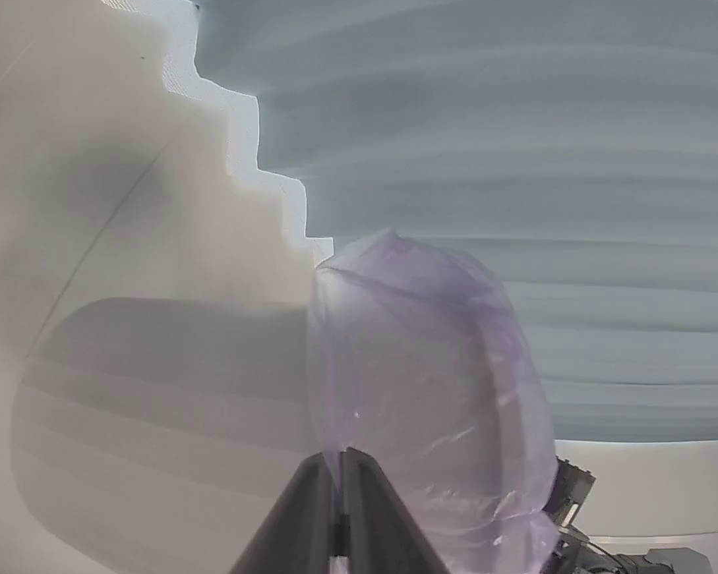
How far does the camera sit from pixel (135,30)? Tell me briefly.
Approximately 357 mm.
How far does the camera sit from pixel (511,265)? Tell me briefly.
Approximately 722 mm.
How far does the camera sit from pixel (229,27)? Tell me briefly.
Approximately 414 mm.
